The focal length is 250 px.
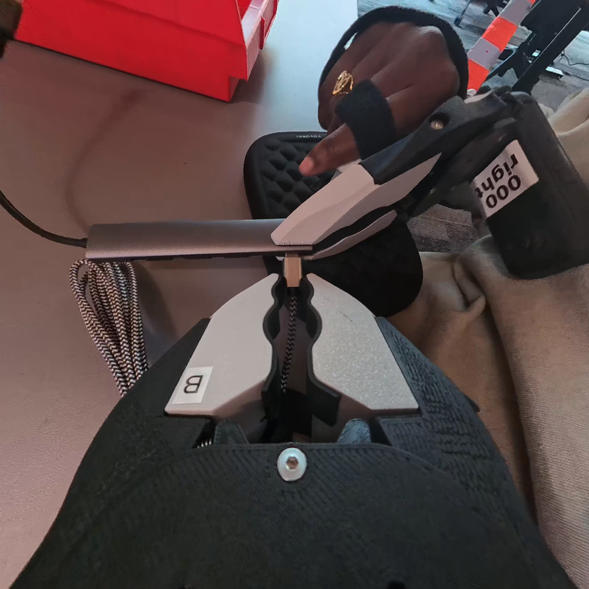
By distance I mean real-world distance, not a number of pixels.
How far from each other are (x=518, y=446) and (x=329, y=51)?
453mm

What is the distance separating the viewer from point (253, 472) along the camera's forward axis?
0.159 ft

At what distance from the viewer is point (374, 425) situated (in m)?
0.061

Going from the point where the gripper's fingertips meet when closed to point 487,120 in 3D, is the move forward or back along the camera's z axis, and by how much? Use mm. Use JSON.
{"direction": "back", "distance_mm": 38}

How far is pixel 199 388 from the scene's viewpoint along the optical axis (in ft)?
0.236

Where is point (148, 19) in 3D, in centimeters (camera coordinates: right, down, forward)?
(-11.6, -21.8, 19.6)

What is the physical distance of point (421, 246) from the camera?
123.3cm

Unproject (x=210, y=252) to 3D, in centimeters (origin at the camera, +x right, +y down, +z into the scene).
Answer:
(-4.5, -2.3, 13.3)

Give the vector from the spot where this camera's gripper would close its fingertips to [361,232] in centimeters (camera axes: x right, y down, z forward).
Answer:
(4.4, -3.5, 0.2)

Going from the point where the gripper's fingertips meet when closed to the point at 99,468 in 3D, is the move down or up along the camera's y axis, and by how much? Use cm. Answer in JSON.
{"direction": "down", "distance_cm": 4.2}

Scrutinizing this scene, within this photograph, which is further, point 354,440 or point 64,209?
point 64,209

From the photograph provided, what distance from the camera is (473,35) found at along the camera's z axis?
2.217 m

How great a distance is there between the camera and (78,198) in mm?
181

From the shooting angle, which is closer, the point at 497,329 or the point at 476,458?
the point at 476,458

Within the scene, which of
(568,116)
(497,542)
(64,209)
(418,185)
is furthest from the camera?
(568,116)

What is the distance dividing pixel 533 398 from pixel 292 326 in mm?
130

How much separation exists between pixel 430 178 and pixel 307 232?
0.277 ft

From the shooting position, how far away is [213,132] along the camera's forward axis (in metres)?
0.231

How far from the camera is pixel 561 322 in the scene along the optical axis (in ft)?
0.444

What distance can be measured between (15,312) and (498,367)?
29.3 cm

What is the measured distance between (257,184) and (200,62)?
0.134 metres

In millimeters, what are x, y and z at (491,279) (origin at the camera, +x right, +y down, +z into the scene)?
(135, -11, 169)

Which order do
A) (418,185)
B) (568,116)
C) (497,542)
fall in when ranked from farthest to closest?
(568,116), (418,185), (497,542)

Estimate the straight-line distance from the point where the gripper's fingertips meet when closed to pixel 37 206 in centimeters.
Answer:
18.7

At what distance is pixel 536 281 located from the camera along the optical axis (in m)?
0.151

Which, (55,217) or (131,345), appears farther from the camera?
(55,217)

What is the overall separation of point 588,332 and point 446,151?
11.9cm
